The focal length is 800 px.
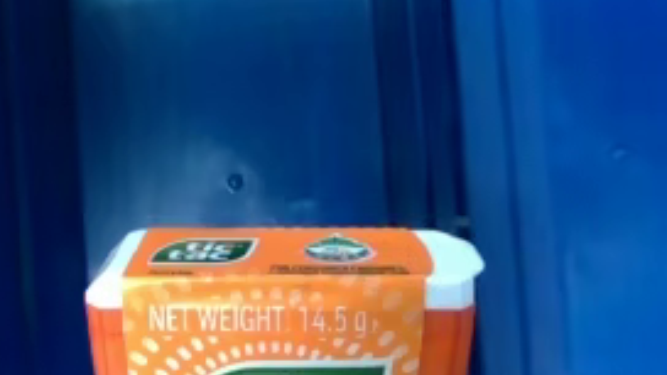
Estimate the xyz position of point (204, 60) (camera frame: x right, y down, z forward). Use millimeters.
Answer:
(-35, -34, 212)

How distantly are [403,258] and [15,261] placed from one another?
10.1cm

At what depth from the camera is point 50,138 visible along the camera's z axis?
0.183m

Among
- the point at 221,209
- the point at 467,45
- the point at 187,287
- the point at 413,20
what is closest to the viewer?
the point at 187,287

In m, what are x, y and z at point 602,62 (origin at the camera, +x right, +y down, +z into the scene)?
(0.072, -0.034, 0.220)

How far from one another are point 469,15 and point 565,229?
0.327 feet

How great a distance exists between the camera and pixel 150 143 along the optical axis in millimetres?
210

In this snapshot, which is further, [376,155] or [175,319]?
[376,155]

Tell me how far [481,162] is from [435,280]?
2.37 inches

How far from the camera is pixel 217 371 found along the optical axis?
0.076m

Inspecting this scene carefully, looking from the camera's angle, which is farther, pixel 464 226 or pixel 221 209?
pixel 221 209

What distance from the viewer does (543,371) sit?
0.134 m

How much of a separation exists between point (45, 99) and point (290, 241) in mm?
119

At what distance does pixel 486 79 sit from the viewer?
13.4cm

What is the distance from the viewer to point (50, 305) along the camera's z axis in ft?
0.564

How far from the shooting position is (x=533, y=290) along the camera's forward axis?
134 millimetres

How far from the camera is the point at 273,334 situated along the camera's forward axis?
0.250ft

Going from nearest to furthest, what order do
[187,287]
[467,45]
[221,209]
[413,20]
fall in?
[187,287], [467,45], [413,20], [221,209]

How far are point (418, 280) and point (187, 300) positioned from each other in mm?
22

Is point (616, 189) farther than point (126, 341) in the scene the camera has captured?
Yes

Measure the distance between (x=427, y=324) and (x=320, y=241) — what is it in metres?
0.015

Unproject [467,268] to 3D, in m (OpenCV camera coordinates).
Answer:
(0.013, 0.008, 0.081)

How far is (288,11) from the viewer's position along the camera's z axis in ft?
0.704
